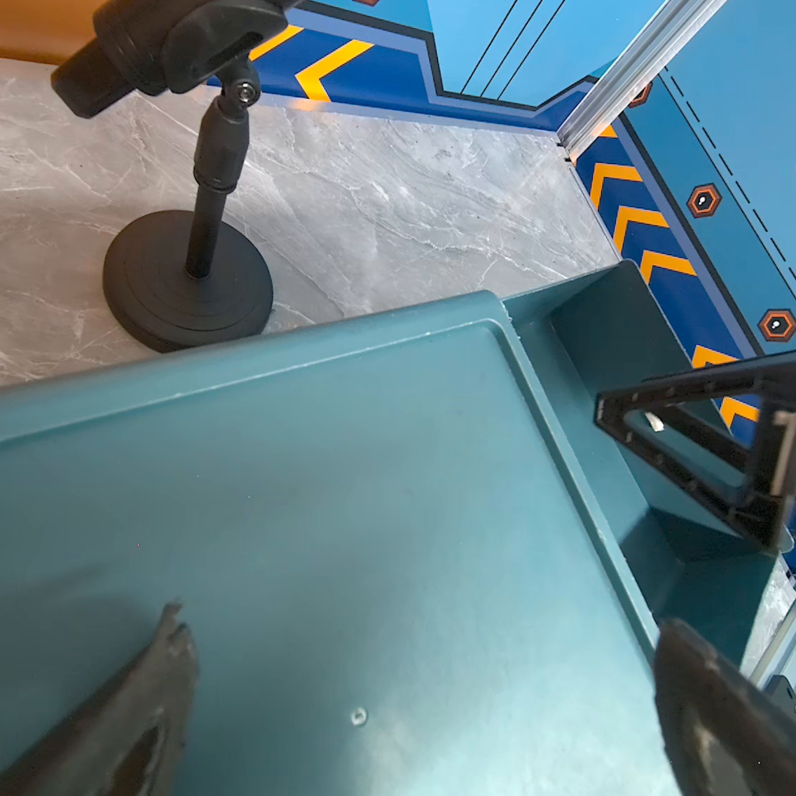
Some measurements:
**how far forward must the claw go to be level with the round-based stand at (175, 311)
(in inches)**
9.9 in

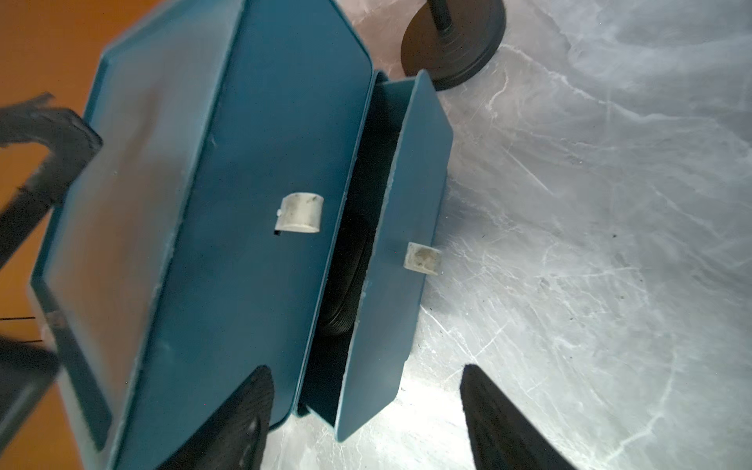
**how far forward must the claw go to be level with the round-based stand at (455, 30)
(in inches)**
11.0 in

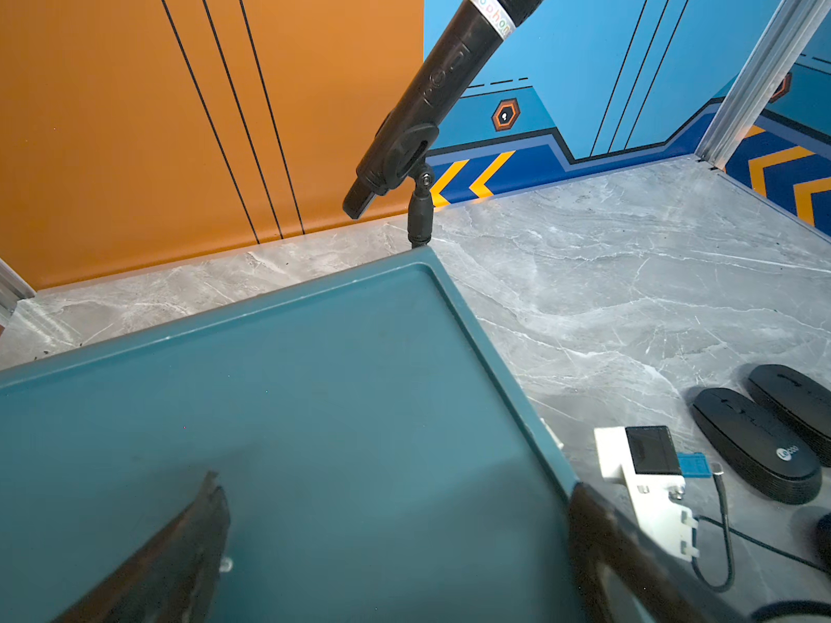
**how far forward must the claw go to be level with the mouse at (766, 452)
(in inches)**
5.8 in

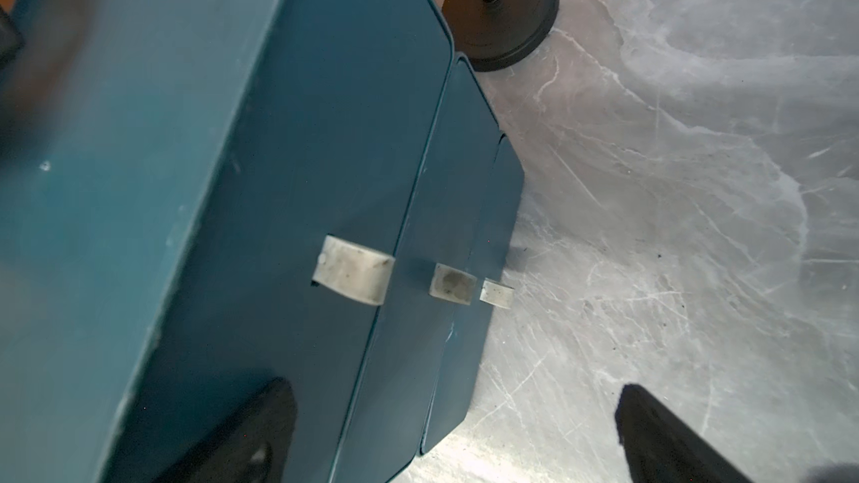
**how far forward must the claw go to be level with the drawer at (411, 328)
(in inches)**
2.2 in

